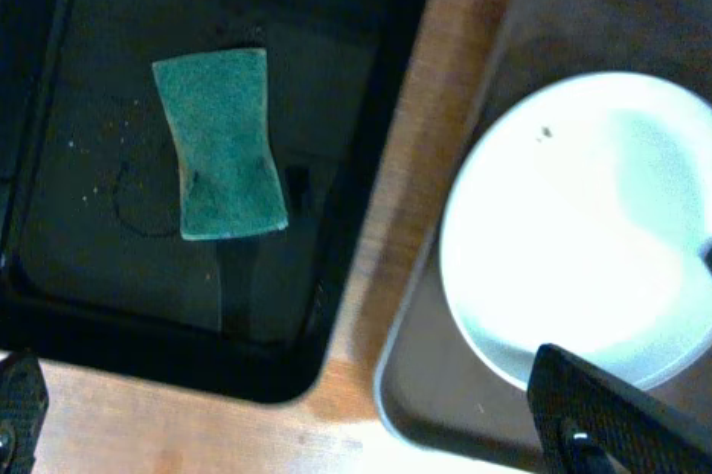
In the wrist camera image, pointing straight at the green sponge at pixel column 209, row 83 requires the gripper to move up.
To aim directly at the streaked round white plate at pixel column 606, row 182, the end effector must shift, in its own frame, down.
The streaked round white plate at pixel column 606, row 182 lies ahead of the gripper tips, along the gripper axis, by 19.6 cm.
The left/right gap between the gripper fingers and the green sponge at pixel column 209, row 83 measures 3.8 cm to the left.
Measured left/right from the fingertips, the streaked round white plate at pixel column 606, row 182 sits 18.7 cm to the right.
